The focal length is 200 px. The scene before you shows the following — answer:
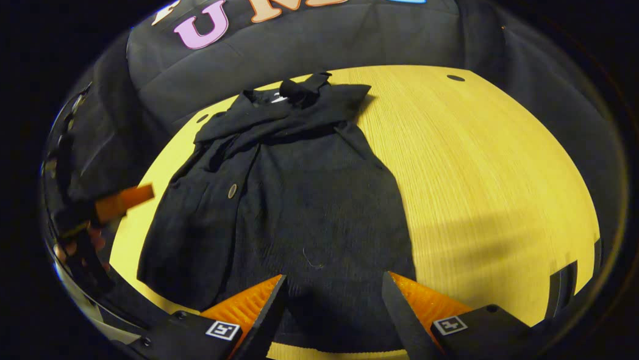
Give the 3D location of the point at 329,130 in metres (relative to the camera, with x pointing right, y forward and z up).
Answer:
(0.015, 0.301, 0.087)

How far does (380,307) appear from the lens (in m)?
0.121

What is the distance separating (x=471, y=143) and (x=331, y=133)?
0.211m

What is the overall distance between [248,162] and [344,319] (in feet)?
0.891

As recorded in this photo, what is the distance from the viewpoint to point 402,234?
16.4 cm

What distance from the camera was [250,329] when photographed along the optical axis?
6.4cm

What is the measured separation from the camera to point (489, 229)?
142 millimetres

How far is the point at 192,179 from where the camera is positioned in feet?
1.060

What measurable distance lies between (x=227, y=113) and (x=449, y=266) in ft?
1.907

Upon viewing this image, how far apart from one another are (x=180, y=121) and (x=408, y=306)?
50.38 inches

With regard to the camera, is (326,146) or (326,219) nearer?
(326,219)

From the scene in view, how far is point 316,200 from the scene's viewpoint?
0.217 meters

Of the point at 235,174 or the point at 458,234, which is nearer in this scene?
the point at 458,234

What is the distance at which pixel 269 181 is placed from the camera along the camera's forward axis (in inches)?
10.13

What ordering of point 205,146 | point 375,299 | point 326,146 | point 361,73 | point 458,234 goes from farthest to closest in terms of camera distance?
point 361,73 → point 205,146 → point 326,146 → point 458,234 → point 375,299

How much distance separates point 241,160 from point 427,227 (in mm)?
284

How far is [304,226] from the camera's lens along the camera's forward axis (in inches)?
7.72

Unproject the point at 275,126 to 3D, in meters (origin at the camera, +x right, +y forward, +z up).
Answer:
(-0.071, 0.314, 0.102)

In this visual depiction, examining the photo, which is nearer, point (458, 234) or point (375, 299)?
point (375, 299)

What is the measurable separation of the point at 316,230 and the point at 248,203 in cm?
10.1

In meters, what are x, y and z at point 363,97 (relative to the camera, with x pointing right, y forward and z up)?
(0.079, 0.348, 0.180)

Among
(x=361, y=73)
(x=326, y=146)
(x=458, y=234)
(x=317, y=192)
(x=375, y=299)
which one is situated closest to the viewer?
(x=375, y=299)

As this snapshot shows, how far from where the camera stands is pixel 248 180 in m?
0.270
